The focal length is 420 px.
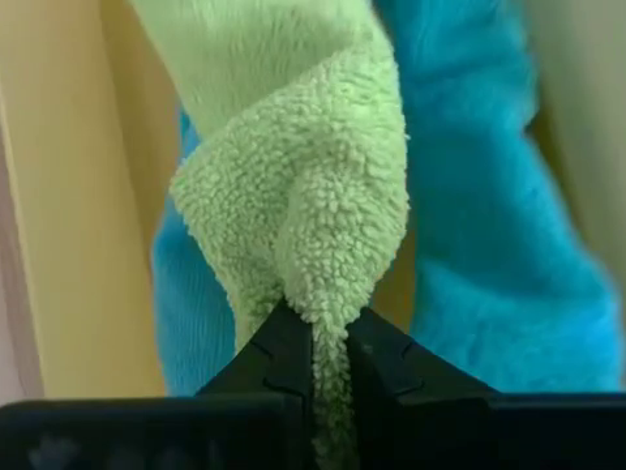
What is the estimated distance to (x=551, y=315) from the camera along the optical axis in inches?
5.21

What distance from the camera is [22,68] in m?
0.196

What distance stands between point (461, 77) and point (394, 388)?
119 mm

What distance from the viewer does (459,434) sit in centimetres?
4.2

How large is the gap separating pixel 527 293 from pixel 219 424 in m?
0.125

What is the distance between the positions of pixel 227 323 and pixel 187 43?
0.082 metres

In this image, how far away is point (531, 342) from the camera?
0.425 ft

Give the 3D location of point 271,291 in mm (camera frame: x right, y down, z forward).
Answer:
(-10, 14, 103)

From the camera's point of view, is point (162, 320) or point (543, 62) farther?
point (543, 62)

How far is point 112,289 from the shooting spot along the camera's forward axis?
0.617 feet

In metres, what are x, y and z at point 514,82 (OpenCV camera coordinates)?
(0.067, -0.051, 0.145)

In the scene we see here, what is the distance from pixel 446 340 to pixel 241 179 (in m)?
0.078

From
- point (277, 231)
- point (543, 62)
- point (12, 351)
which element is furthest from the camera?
point (12, 351)

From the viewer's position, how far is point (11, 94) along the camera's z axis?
195mm

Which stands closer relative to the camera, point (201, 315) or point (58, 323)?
point (201, 315)

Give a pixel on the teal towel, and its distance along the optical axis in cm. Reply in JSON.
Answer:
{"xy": [498, 261], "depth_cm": 13.8}

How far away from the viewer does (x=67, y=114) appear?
0.194 meters

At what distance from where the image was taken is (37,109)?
0.194m
